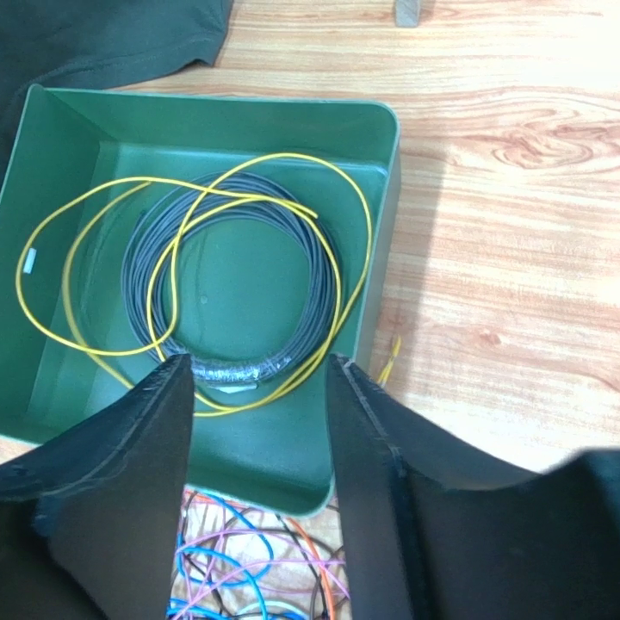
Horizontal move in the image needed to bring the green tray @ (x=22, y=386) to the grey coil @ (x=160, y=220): right.
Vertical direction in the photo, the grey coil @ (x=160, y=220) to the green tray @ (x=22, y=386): down.
